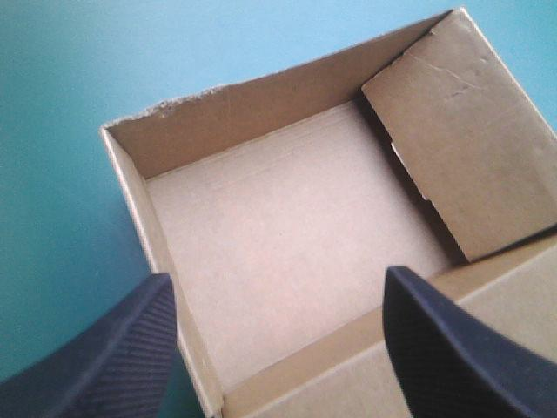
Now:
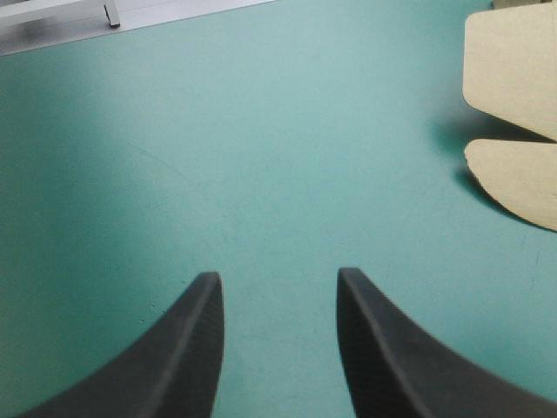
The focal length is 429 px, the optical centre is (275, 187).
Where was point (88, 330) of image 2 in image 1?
out of view
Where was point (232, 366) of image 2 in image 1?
out of view
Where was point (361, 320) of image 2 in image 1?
on the gripper
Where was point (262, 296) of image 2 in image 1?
out of view
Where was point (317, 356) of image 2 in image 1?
out of view
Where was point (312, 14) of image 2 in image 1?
out of view
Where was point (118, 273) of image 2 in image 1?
out of view
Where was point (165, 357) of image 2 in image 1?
on the gripper
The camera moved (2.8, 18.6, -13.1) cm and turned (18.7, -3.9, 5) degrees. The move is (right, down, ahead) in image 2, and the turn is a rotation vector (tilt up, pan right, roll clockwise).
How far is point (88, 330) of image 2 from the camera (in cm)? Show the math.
Same point in image 1: out of view, so can't triangulate
Depth by eye: about 32.8 cm
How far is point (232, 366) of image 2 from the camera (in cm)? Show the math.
Same point in image 1: out of view, so can't triangulate
Depth by eye: about 31.4 cm
